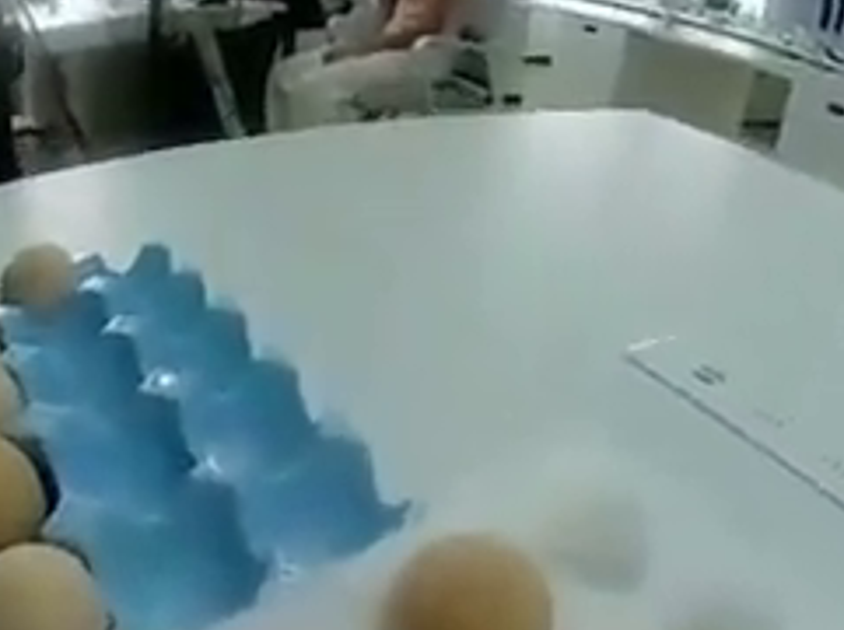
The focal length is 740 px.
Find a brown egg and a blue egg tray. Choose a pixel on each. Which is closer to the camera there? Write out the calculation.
Brown egg: at (467, 624), depth ≈ 16.9 cm
Blue egg tray: at (194, 467), depth ≈ 22.5 cm
Comparison: 16.9 < 22.5
Answer: brown egg
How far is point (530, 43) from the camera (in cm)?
322.7
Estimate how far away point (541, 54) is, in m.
3.088
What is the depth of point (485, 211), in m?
0.523
